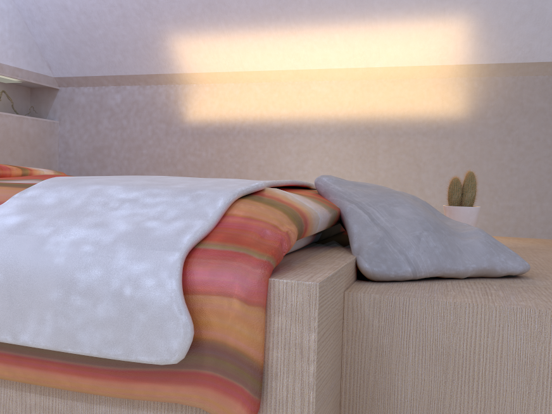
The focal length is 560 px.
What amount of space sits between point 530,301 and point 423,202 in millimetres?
551

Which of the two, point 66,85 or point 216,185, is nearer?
point 216,185

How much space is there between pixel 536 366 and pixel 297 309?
453 millimetres

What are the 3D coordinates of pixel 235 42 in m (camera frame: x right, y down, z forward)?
(-0.29, -1.17, 3.98)

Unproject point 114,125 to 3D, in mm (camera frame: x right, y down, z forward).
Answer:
(-1312, -668, 4578)

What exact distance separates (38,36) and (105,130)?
86 cm

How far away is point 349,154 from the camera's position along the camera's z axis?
3992 millimetres

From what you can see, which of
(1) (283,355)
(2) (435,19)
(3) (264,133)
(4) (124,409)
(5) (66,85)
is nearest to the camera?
(1) (283,355)

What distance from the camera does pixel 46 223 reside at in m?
1.06

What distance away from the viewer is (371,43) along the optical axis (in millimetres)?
3720

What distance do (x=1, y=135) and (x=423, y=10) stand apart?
10.2 ft

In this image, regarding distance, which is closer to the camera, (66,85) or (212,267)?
(212,267)

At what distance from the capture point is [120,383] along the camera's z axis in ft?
3.19

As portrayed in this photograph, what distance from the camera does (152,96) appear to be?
4.46 m

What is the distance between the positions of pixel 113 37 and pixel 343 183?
324 centimetres

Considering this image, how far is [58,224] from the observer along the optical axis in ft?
3.44

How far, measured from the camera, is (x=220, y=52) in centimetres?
407

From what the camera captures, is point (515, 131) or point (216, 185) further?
point (515, 131)

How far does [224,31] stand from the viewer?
3941 mm

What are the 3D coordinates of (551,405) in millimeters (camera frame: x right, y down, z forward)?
(486, 350, 989)

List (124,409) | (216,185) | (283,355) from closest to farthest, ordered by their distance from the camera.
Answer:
(283,355) → (124,409) → (216,185)

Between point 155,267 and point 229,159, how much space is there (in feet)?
11.1

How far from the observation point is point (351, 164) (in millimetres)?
3988
